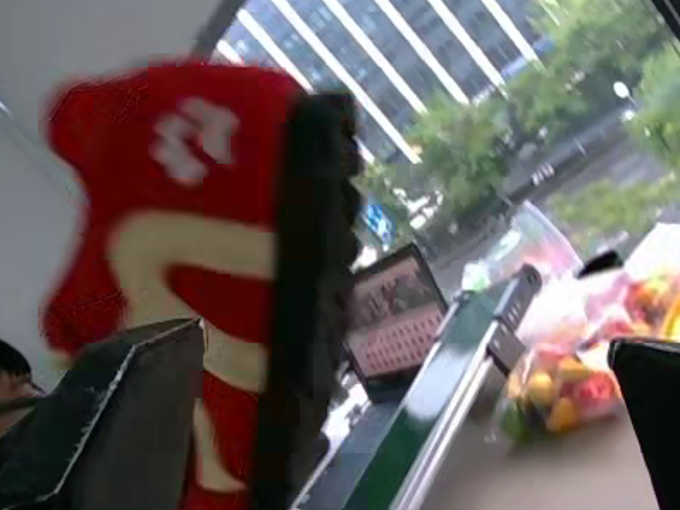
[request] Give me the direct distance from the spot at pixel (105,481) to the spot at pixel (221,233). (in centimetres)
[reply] Best guess: 7 centimetres.
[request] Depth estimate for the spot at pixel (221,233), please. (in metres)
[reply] Around 0.13 metres.
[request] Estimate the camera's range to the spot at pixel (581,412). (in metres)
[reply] 0.57 metres.
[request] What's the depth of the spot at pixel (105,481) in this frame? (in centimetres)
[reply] Looks like 6 centimetres.
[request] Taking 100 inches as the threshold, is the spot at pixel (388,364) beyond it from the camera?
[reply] No
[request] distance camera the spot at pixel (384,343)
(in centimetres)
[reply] 109 centimetres.
